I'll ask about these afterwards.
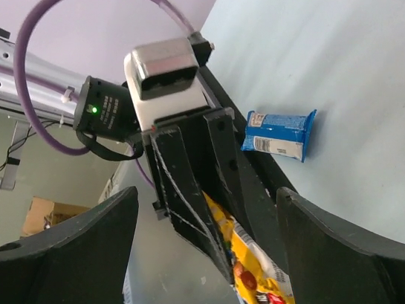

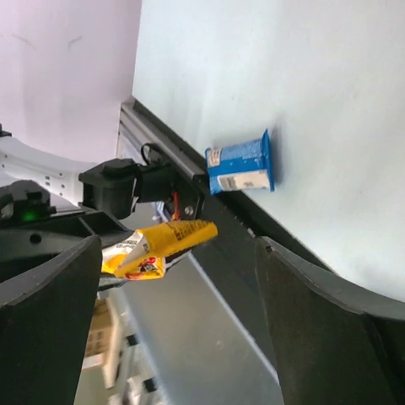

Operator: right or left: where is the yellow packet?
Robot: left
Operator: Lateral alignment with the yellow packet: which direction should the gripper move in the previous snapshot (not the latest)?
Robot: right
